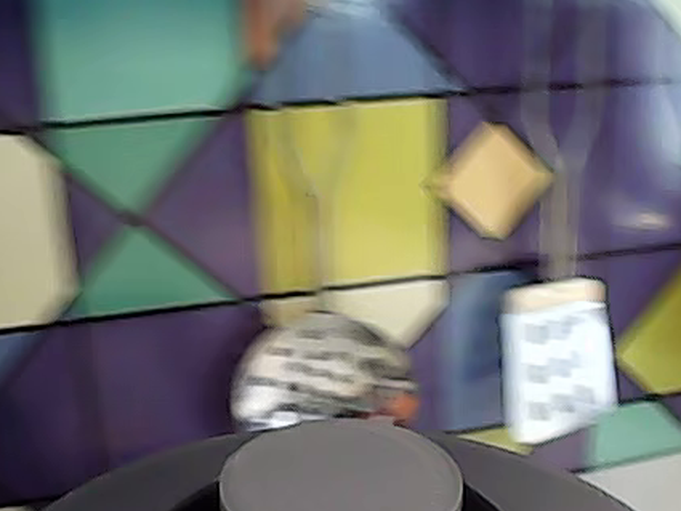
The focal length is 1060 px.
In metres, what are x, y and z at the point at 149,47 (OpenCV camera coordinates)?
(-0.052, -0.058, 0.289)

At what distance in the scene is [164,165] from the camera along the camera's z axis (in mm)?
302

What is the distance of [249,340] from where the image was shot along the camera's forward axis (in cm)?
32.8

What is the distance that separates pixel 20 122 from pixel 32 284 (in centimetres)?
4.8

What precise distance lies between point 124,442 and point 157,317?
0.04 m

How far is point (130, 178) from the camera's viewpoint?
0.30 metres

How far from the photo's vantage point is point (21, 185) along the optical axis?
0.956ft

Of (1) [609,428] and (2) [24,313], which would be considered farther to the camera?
(1) [609,428]

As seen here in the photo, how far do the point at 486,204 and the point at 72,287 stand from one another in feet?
0.43

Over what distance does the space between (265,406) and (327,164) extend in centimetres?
7.5

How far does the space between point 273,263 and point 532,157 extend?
0.295ft

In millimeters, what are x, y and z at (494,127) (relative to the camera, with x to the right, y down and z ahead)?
(48, -40, 329)

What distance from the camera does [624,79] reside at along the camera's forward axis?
0.34 metres

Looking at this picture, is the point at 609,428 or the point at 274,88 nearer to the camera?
the point at 274,88

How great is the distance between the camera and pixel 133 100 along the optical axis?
0.29m

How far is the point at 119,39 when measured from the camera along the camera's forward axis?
11.24 inches

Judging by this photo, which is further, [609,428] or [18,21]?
[609,428]

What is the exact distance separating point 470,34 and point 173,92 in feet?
0.30

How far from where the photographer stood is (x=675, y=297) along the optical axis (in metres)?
0.37

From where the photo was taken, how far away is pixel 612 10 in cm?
32.7

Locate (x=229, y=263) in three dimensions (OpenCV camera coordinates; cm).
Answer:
(-3.3, 0.2, 31.8)
